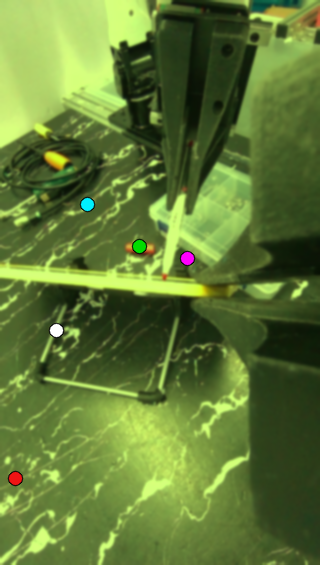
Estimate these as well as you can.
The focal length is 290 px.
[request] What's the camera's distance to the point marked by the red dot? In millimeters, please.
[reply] 280 millimetres
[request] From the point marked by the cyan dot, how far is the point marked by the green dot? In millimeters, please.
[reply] 151 millimetres
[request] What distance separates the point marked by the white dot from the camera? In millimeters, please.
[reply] 362 millimetres
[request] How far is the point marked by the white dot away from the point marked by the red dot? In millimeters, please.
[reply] 158 millimetres
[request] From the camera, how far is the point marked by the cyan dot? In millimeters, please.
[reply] 491 millimetres
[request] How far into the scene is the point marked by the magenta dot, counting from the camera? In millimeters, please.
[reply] 392 millimetres
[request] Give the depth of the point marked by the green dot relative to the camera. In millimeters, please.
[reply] 409 millimetres
